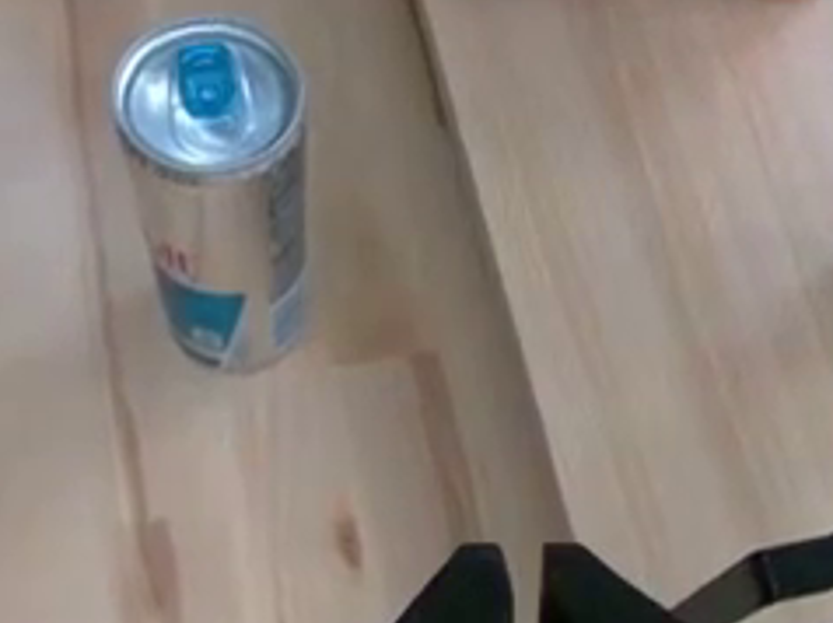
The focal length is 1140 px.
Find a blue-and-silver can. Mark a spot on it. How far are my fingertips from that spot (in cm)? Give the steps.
Where the fingertips would meet: at (541, 599), depth ≈ 10.9 cm
Blue-and-silver can: at (208, 85), depth ≈ 31.1 cm
Ahead = object depth - fingertip depth = 31.1 - 10.9 = 20.2 cm
Right of the fingertips ≈ -7.1 cm
Down from the fingertips ≈ -10.6 cm
Total distance = √(ahead² + right² + down²) = √(20.2² + (-7.1)² + (-10.6)²) = 23.9 cm
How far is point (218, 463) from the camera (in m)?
0.409
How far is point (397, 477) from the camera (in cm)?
41.3
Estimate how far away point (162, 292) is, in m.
0.392
